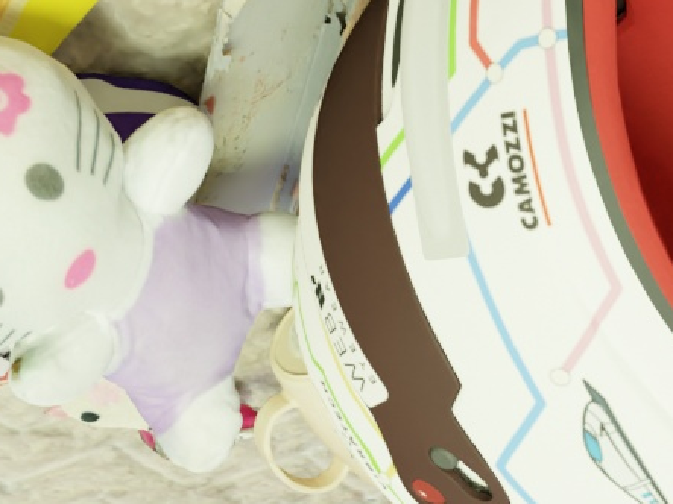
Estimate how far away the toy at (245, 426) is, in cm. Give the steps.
Edge pixels: (142, 442), (258, 411)
True span ≈ 7.1 cm
Span in the image = √((258 - 142)² + (442 - 411)²) = 120 px
Focal length ≈ 1390 px
Depth = focal length · true span / span in the image = 1390 · 7.1 / 120 = 82.2 cm
